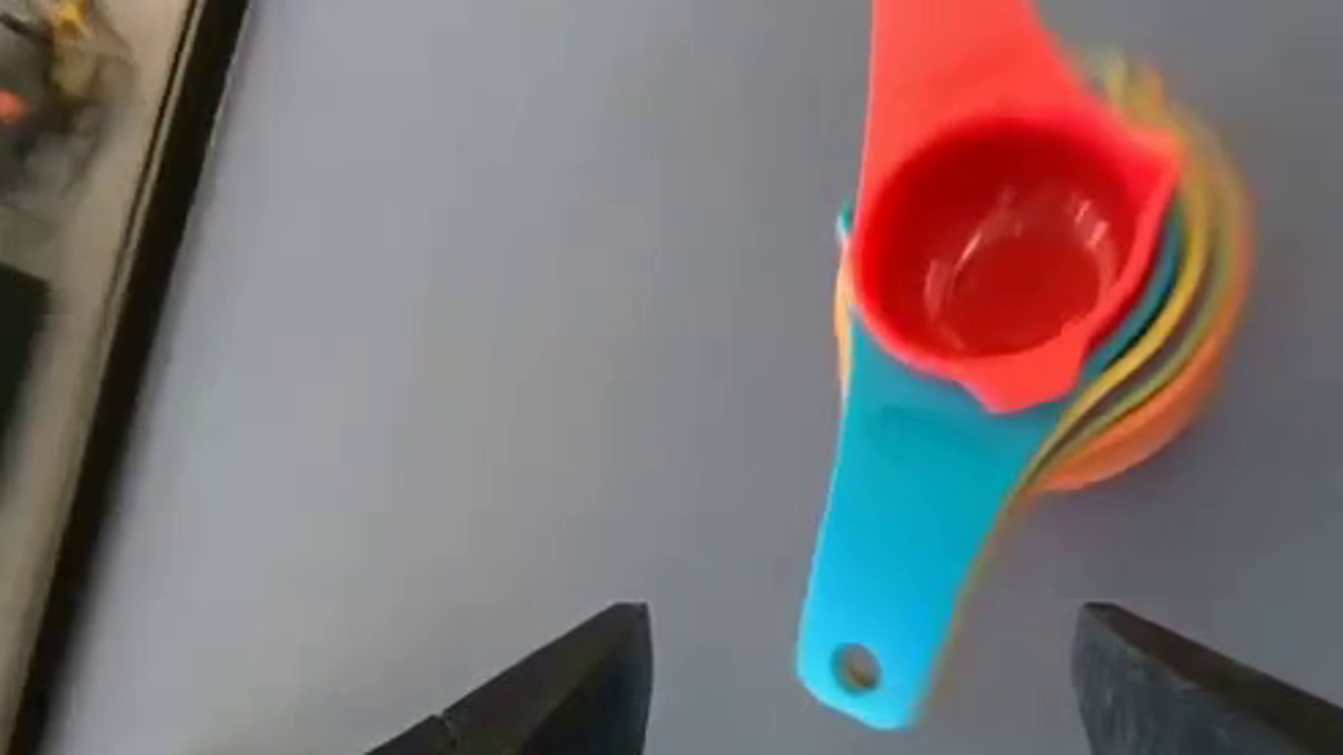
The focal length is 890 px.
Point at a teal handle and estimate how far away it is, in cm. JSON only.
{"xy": [887, 578], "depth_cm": 17.6}
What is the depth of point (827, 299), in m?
0.264
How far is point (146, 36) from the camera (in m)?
0.457
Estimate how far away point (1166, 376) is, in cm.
16.8
